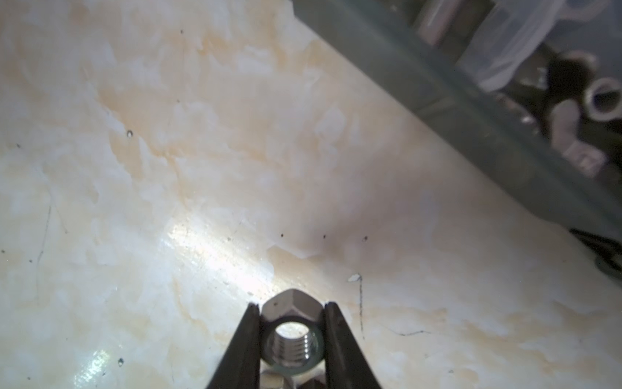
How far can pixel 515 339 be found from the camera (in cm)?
14.6

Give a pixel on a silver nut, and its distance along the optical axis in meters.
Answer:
(291,309), 0.091 meters

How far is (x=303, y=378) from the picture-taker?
147 mm

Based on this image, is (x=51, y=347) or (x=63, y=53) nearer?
(x=63, y=53)

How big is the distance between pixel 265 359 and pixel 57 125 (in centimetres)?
15.8

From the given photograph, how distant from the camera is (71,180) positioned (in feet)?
0.426

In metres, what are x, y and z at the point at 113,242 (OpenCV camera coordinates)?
(-0.113, 0.025, 0.135)

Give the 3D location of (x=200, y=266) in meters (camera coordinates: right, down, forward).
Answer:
(-0.063, 0.038, 0.138)

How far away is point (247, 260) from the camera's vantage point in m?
0.138

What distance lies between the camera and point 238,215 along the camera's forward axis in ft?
0.440

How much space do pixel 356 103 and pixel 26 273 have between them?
0.210 meters

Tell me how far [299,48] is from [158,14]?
77 mm

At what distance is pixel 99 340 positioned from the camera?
0.469 ft

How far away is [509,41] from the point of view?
79 mm

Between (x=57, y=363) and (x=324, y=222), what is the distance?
17.9cm

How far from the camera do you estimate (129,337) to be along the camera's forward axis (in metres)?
0.143
